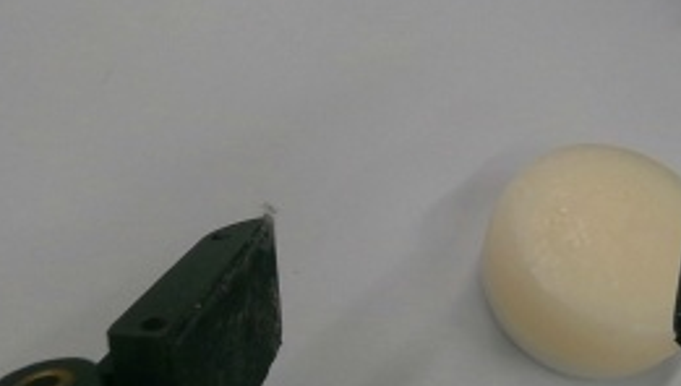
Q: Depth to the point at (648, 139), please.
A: 20.5 centimetres.
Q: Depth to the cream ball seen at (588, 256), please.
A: 13.9 centimetres.
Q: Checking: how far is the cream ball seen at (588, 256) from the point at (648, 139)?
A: 9.3 centimetres.
